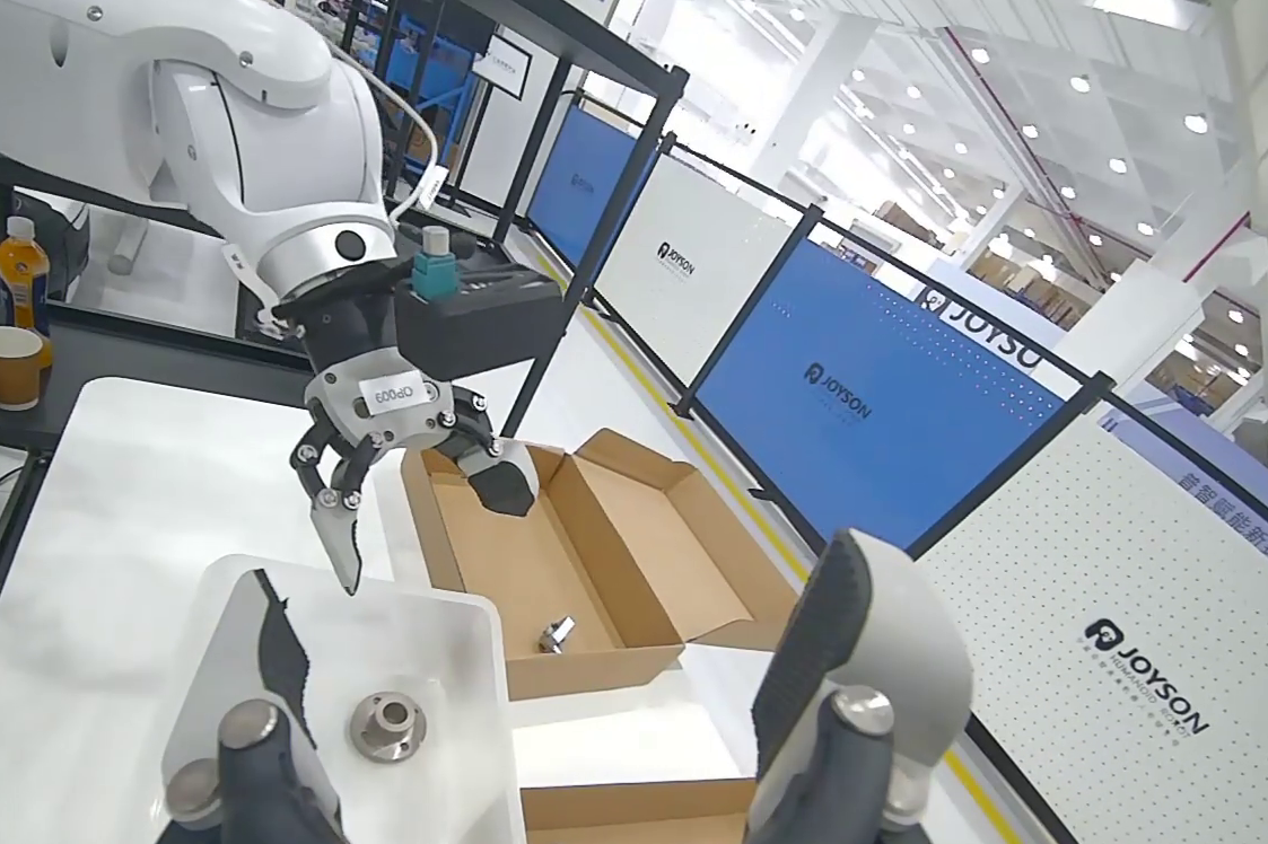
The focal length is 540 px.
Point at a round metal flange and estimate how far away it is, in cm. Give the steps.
Position in the image: (386, 727)
Edge pixels: (355, 709), (420, 744)
Apparent span = √((420 − 355)² + (744 − 709)²) = 74 px
Actual span ≈ 5.3 cm
Depth = focal length × actual span / apparent span = 540 × 5.3 / 74 = 38.7 cm
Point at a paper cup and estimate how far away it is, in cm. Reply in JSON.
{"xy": [10, 351], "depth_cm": 68.8}
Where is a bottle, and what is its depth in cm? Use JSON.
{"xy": [20, 260], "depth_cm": 70.2}
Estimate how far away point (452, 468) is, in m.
0.626
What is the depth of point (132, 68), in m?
0.223
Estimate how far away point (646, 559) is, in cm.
61.0
